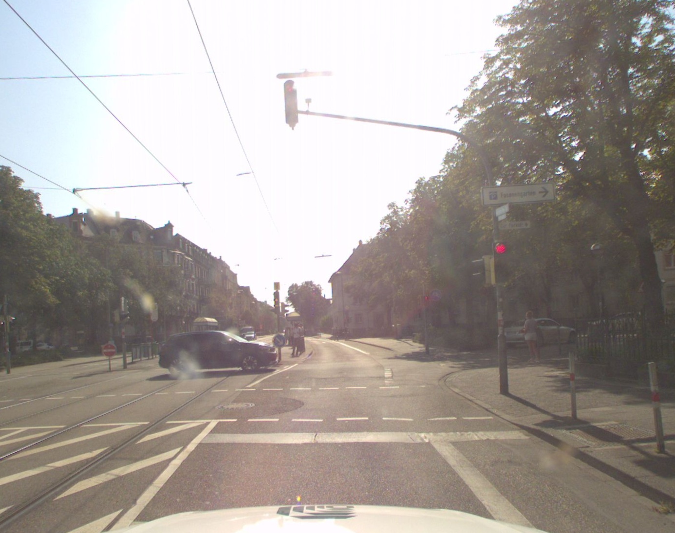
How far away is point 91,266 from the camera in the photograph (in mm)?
39330

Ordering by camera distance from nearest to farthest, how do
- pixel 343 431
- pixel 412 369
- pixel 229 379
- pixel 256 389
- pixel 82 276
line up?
pixel 343 431
pixel 256 389
pixel 229 379
pixel 412 369
pixel 82 276

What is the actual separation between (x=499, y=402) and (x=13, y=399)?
1198 cm

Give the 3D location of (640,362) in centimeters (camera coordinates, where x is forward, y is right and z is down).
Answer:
(930, 581, 186)

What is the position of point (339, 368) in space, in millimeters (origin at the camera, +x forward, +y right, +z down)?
(16865, 34, 3674)

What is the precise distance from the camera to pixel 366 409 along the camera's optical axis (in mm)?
8196

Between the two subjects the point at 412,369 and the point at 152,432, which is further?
the point at 412,369

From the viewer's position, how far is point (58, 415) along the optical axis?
865cm

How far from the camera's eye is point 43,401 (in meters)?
11.0

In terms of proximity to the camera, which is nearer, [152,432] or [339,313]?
[152,432]

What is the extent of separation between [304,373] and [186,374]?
4.81m

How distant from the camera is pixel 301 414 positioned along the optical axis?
312 inches

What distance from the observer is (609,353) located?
10.4 m

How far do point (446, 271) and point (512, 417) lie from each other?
69.3ft

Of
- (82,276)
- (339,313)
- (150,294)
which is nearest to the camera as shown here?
(82,276)

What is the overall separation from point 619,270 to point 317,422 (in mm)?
41526

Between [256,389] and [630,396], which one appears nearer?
[630,396]

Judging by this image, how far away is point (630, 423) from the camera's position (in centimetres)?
614

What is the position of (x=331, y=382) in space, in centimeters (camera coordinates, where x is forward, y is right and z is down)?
(1273, -19, 317)

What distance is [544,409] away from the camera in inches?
308

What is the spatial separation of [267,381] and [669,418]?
379 inches

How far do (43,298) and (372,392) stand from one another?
2962 cm

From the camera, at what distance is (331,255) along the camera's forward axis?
45260 mm
